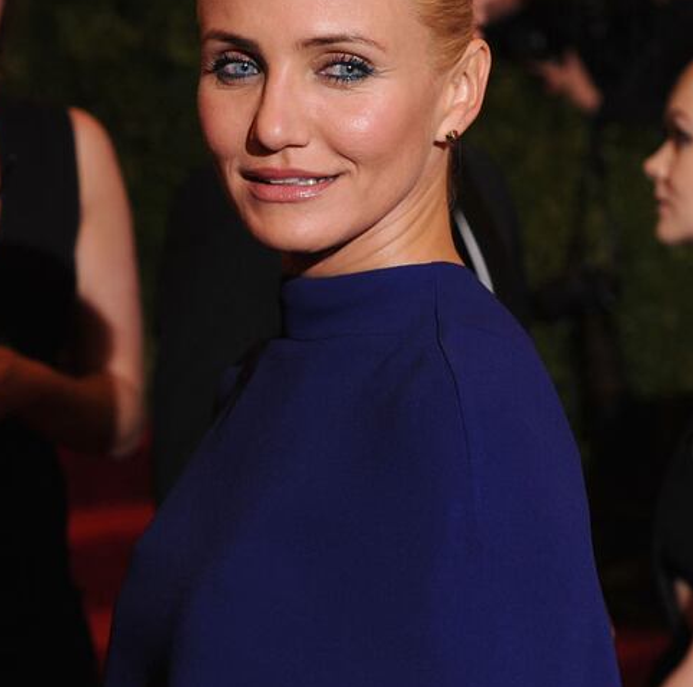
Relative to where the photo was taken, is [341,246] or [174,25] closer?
[341,246]

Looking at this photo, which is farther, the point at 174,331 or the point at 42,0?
the point at 42,0

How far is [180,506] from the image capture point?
1.67 m

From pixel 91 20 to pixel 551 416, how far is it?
4.41 m

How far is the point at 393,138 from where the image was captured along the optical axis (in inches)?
62.8

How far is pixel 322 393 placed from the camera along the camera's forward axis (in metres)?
1.56

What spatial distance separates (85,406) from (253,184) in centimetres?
124

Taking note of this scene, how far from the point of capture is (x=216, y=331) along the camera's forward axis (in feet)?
7.33

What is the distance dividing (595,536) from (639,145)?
1164 millimetres

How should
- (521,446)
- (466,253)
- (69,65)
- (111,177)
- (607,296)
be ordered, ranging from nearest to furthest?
(521,446) → (466,253) → (111,177) → (607,296) → (69,65)

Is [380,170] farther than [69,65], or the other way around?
[69,65]

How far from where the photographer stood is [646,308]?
5493mm

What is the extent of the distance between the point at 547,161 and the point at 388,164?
3.98 metres

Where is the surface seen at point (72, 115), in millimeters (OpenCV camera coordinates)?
(-452, -376, 3000)

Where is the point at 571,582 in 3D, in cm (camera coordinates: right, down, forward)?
(18, 19, 145)

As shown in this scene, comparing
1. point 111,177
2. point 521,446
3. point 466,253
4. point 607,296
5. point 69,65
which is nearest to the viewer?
point 521,446

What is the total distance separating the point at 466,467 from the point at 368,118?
342 millimetres

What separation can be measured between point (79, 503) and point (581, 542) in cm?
401

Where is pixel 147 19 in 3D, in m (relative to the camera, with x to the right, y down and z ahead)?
(-0.62, -1.00, 5.62)

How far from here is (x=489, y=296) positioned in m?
1.61

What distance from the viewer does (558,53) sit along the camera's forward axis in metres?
5.56

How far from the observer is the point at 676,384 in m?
5.54

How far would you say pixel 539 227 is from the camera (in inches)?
220
